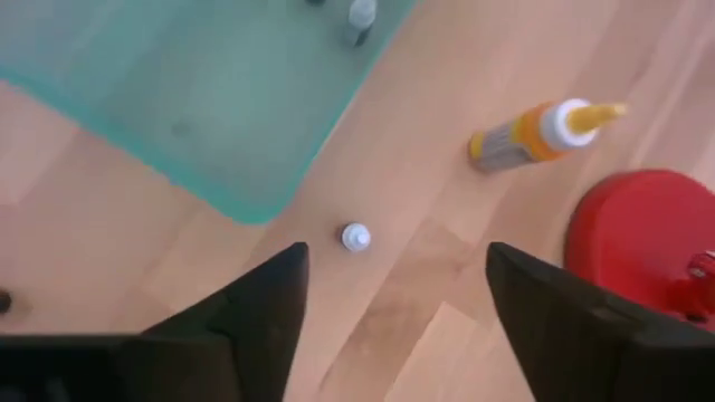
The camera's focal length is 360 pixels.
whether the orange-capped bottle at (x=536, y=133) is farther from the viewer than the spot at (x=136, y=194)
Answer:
No.
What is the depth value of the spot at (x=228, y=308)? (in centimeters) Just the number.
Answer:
6.5
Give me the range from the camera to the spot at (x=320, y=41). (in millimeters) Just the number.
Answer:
272
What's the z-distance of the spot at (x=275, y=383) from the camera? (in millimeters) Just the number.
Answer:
83
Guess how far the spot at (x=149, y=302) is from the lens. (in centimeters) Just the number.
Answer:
24.4
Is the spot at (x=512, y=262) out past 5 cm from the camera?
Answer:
Yes.
